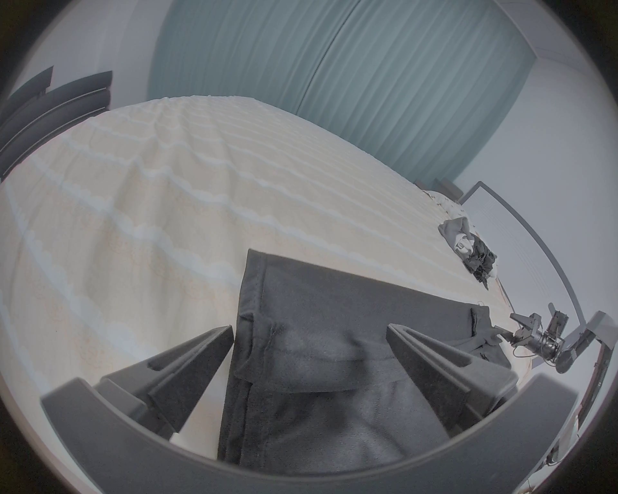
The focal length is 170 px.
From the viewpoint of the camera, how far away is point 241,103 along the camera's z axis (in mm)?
606

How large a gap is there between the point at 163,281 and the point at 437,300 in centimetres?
31.7

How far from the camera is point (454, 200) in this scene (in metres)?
1.260

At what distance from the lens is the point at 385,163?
54.86 inches

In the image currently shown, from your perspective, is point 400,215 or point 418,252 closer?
point 418,252

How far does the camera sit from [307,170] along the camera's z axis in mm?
321

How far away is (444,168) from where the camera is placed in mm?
1318

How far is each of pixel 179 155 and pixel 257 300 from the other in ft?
0.728

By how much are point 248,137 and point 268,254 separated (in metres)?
0.319

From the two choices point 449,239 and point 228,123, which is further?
point 449,239

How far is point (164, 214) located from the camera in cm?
11.7

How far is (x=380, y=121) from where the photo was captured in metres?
1.136

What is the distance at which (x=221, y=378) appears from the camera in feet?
0.245

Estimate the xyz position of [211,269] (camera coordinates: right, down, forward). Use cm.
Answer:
(-7.5, 1.7, 11.8)

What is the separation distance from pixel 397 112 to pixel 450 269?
1.426 metres

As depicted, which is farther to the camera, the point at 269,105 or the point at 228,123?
the point at 269,105

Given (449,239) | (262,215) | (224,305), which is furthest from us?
(449,239)

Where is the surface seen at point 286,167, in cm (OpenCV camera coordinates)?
(-4.0, -14.7, 28.8)

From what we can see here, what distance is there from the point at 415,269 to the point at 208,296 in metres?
0.303

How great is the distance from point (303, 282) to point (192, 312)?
0.086 meters

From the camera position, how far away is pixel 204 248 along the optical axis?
0.124m

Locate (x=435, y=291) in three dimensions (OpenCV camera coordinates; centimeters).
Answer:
(22.6, 7.9, 24.8)

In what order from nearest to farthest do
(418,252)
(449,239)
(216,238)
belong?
(216,238), (418,252), (449,239)
